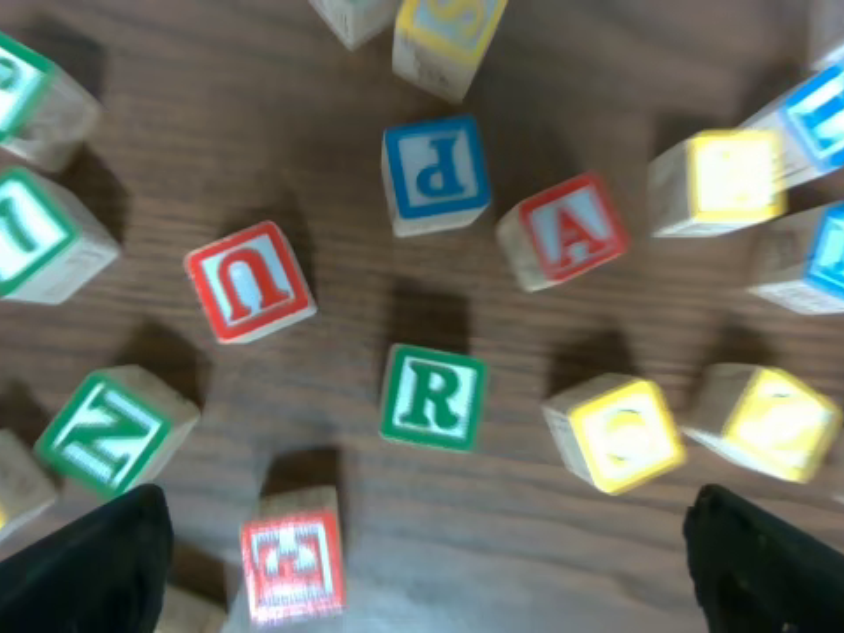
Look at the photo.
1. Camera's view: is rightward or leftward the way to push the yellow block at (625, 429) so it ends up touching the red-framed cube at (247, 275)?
leftward
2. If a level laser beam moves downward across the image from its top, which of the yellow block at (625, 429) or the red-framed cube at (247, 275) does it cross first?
the red-framed cube
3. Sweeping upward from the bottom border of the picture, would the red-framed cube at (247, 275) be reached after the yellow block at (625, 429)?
yes
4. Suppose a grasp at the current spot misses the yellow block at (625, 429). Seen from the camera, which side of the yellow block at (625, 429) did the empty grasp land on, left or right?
left
